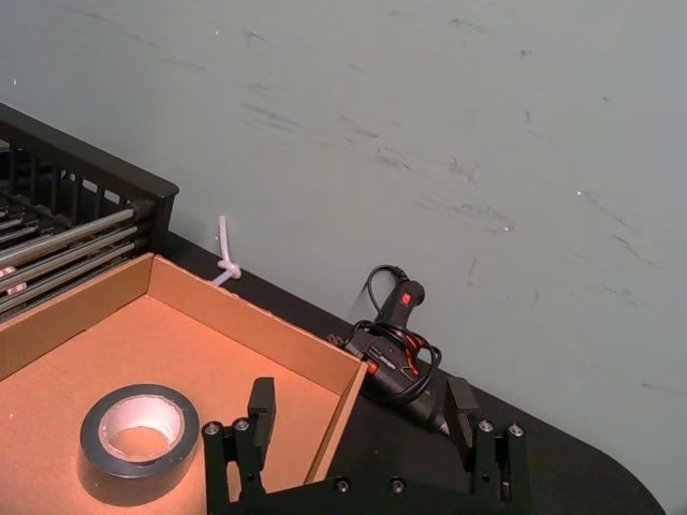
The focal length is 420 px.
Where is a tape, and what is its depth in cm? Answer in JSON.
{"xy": [140, 431], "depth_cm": 25.3}
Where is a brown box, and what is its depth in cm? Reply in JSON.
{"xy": [146, 322], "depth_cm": 33.3}
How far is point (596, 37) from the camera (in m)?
0.306
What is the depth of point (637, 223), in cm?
34.1
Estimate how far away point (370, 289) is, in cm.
40.9
